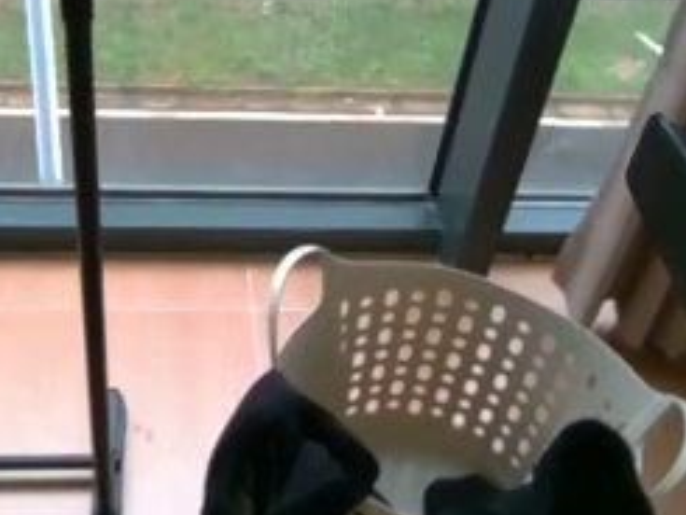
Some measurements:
Looking through the camera, the point at (225, 160) is about 155 cm away.
The nearer to the camera, of the point at (634, 491) and the point at (623, 247), is the point at (634, 491).
The camera is separated from the point at (407, 34) by 146 cm.
Looking through the camera, the point at (309, 62) is about 146 cm away.
